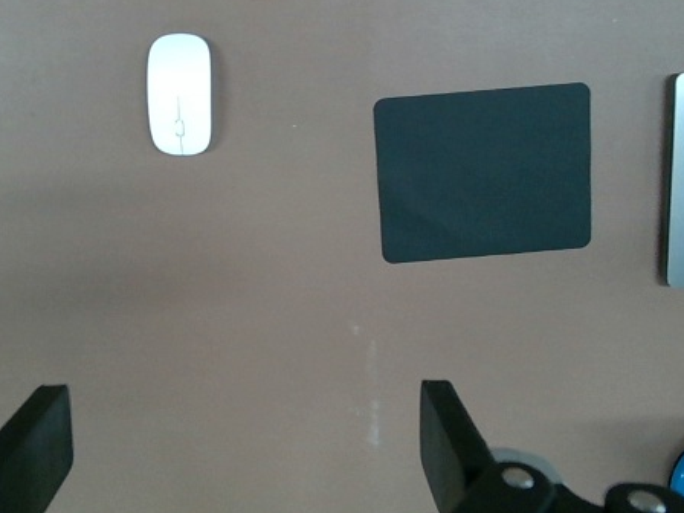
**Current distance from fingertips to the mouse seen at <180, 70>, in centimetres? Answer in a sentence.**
The mouse seen at <180, 70> is located 41.9 cm from the end effector's fingertips.

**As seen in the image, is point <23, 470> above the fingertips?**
No.

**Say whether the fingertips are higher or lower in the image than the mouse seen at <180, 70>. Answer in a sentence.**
In the image, the fingertips appear lower than the mouse seen at <180, 70>.

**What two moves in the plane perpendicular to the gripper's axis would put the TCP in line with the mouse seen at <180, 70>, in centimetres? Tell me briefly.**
Go 8.7 cm left and 11.9 cm up.

